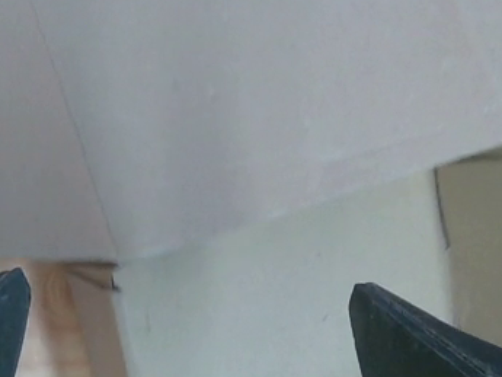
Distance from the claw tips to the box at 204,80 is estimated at 12 cm.
